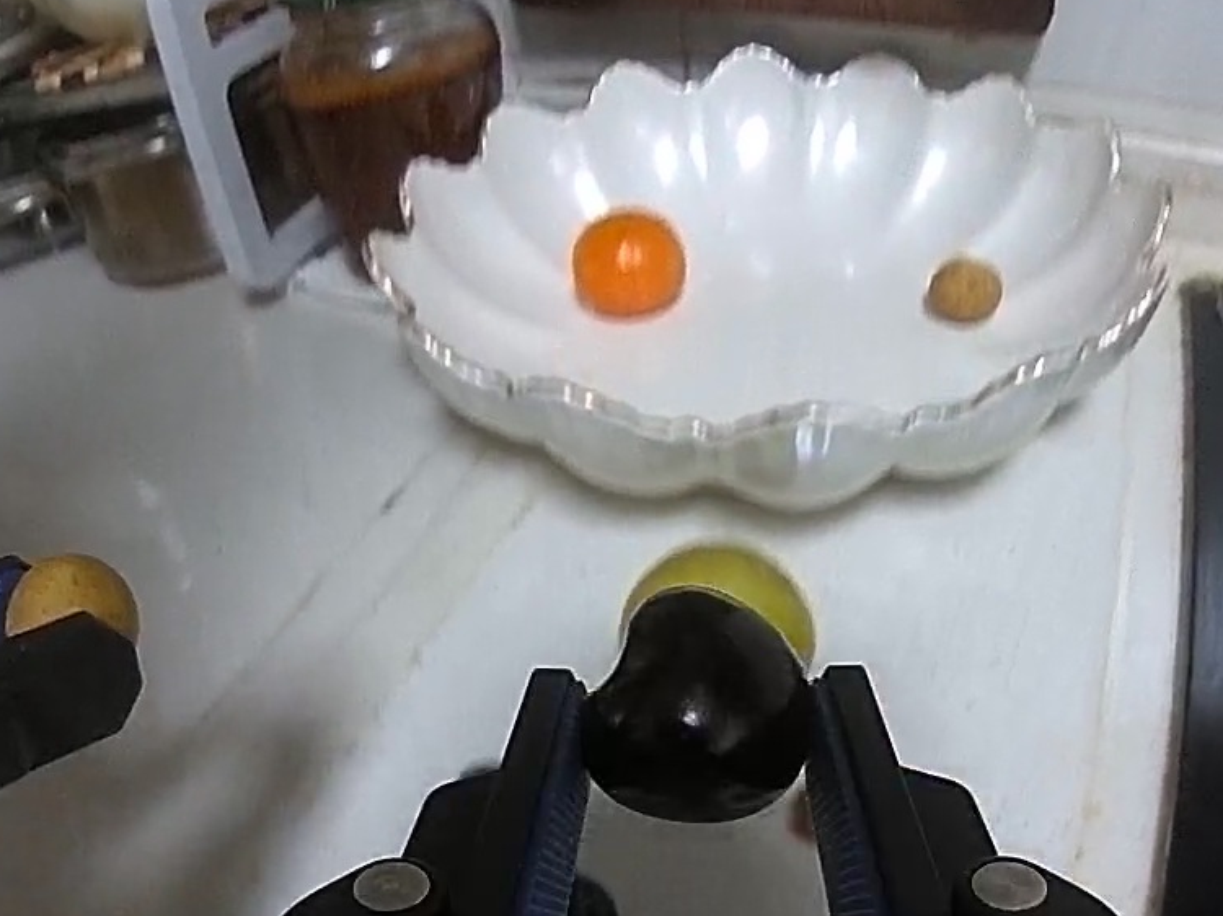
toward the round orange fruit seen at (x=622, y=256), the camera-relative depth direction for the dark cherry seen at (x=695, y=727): farther
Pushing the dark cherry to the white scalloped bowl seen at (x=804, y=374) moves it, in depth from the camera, farther
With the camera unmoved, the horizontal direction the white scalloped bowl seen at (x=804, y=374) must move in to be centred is left.
